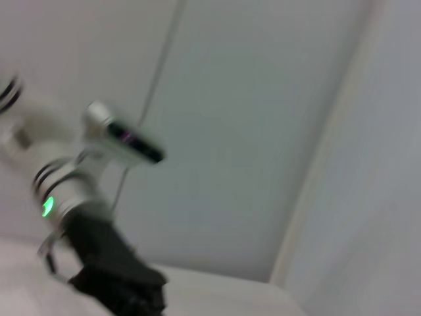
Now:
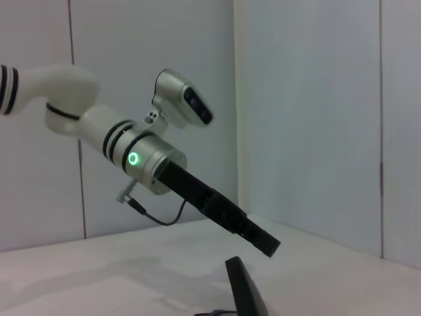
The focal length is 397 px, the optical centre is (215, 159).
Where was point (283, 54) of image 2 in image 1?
[392, 137]
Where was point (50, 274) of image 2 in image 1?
[43, 297]
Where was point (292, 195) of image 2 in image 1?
[343, 300]
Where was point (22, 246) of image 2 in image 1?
[29, 242]
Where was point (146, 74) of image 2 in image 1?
[228, 103]
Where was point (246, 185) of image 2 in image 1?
[290, 258]
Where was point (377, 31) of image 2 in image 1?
out of view
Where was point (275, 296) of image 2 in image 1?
out of view
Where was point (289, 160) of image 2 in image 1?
[355, 259]
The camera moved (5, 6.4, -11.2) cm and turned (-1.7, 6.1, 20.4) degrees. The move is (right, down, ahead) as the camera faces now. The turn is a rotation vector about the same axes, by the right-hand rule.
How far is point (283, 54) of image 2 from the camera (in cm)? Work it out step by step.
Match in image 1: (392, 137)
Lens distortion: small
With the camera's turn undone = (392, 137) rotated by (1.7, -6.1, -20.4) degrees = (325, 75)
Shift in x = 325 − 283 = 42 px
Pixels from centre = 325 − 215 = 110 px
Depth = (focal length × move right − pixels from centre × move ahead) / shift = (397 × 5 − 110 × (-11.2)) / 42 = (1985 − (-1232)) / 42 = 3217 / 42 = 76.6 cm
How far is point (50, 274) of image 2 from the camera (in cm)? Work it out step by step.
Match in image 1: (43, 297)
Lens distortion: small
With the camera's turn undone = (43, 297) rotated by (1.7, -6.1, -20.4) degrees = (54, 350)
Shift in y = 350 − 274 = 76 px
Pixels from centre = 350 − 159 = 191 px
Depth = (focal length × move down − pixels from centre × move ahead) / shift = (397 × 6.4 − 191 × (-11.2)) / 76 = (2540.8 − (-2139.2)) / 76 = 4680 / 76 = 61.6 cm
